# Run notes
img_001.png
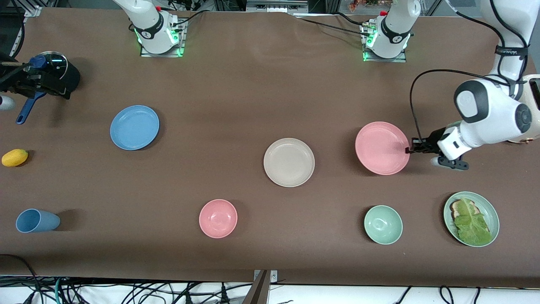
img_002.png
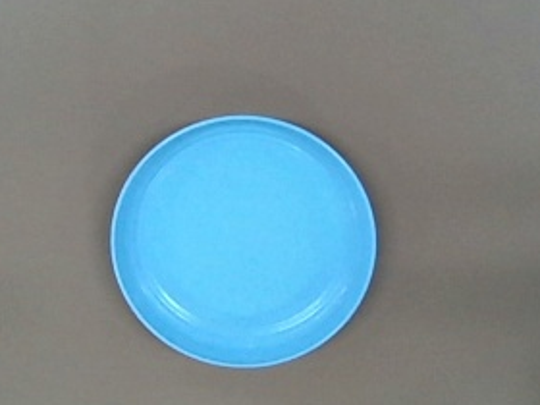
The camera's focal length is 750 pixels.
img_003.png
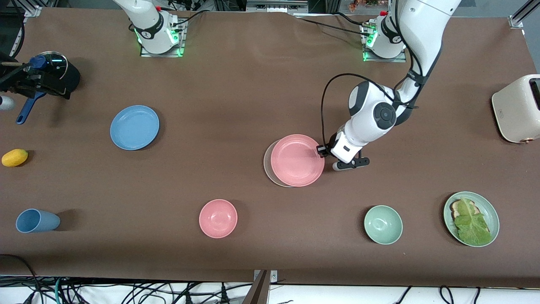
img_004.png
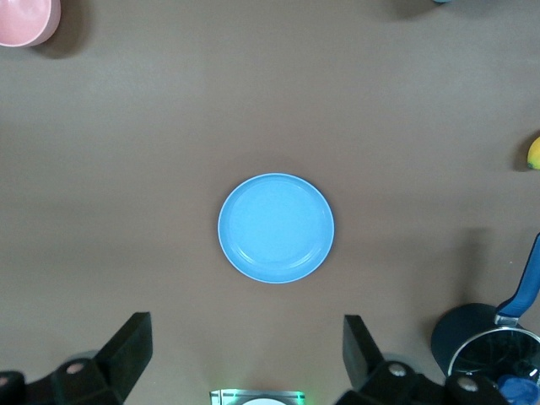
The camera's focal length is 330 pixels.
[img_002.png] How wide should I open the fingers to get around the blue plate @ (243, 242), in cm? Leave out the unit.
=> 20
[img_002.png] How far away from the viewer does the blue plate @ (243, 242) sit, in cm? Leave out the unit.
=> 58
